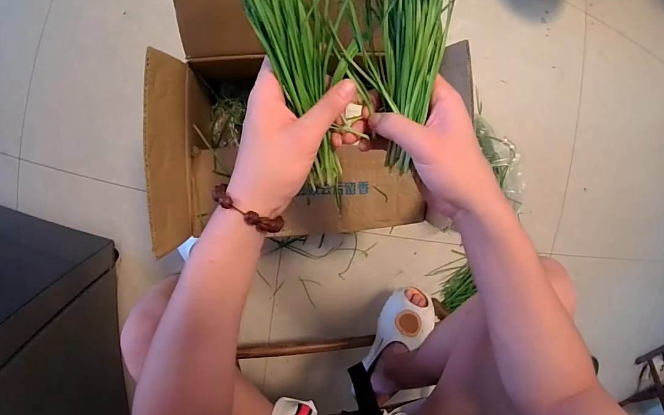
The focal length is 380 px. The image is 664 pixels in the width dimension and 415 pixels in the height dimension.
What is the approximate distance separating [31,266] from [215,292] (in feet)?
3.424

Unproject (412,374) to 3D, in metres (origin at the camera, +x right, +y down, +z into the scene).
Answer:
(0.132, 0.290, 0.593)

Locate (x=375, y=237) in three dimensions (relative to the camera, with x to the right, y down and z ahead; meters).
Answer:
(0.107, 0.074, 0.930)

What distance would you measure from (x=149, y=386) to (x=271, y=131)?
0.231 metres

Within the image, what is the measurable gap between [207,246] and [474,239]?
8.44 inches

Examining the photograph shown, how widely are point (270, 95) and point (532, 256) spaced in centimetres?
25.6

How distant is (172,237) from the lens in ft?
1.525

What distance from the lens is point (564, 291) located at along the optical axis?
35.7 cm

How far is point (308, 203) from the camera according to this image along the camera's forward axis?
0.580 m

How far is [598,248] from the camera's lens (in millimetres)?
1026

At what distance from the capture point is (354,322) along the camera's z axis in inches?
38.23

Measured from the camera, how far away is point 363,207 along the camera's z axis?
57.6 cm

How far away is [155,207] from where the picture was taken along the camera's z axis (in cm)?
42.8

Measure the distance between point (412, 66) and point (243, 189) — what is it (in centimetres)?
16.3

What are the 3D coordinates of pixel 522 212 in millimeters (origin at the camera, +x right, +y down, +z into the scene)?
(539, 25, 978)

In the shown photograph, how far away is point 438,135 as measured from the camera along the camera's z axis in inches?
10.78

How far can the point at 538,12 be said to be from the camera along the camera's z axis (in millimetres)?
875
